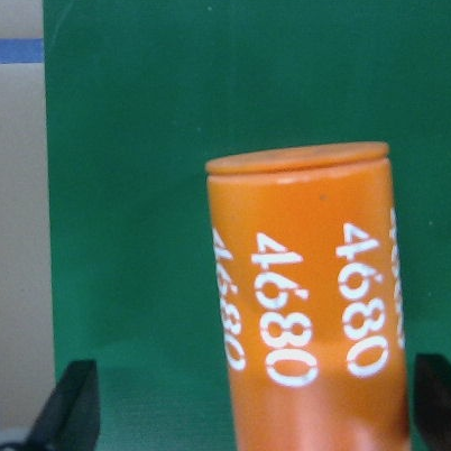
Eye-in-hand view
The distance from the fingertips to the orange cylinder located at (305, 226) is 63 mm.
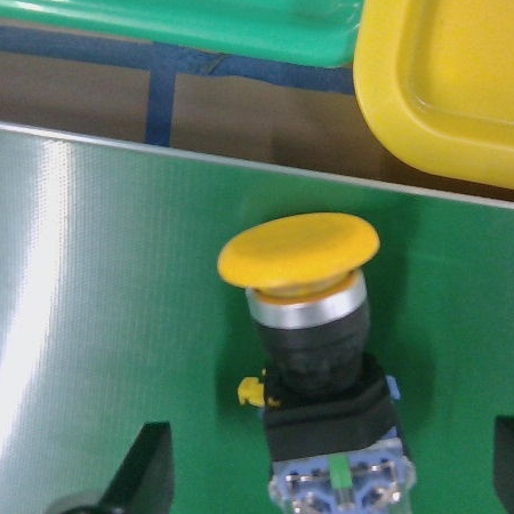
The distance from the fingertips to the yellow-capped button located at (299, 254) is 63 mm.
